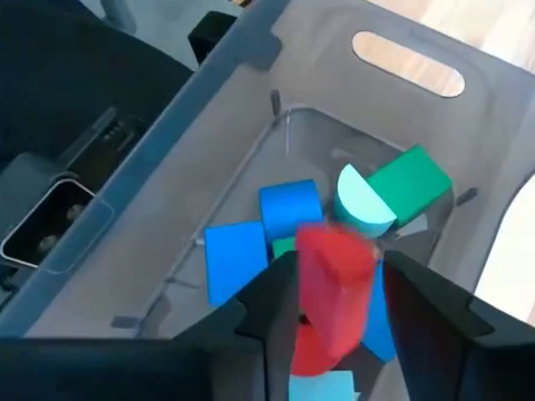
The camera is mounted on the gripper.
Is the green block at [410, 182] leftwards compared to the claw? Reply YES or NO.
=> NO
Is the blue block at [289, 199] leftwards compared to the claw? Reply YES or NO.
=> YES
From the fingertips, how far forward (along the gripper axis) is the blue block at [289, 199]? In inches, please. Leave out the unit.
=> 2.9
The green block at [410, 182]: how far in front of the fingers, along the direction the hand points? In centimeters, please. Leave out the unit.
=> 8.5
